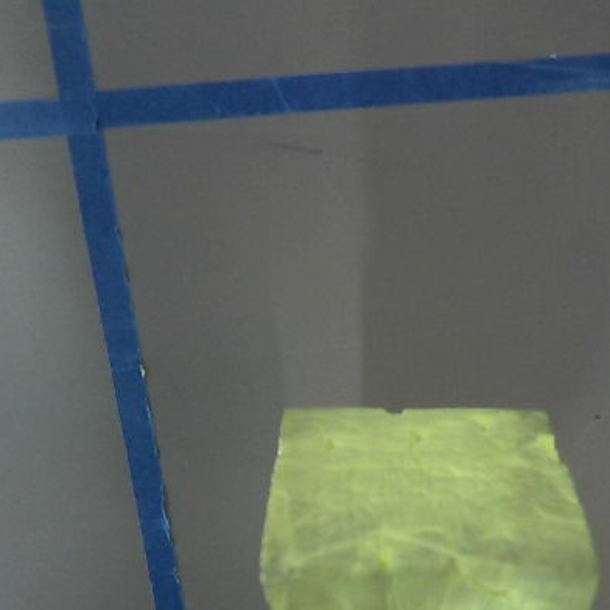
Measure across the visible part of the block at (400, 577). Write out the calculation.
Actual span ≈ 5.9 cm
Edge pixels: (260, 577), (599, 577)
Apparent span = 599 − 260 = 339 px
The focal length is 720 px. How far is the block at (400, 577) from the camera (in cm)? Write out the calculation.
Depth = focal length × actual span ÷ apparent span = 720 × 5.9 ÷ 339 = 12.5 cm
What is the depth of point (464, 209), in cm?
21.8
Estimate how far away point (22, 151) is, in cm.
20.2
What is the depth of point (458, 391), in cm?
23.7
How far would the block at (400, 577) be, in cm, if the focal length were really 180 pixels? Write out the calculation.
Depth = focal length × actual span ÷ apparent span = 180 × 5.9 ÷ 339 = 3.1 cm
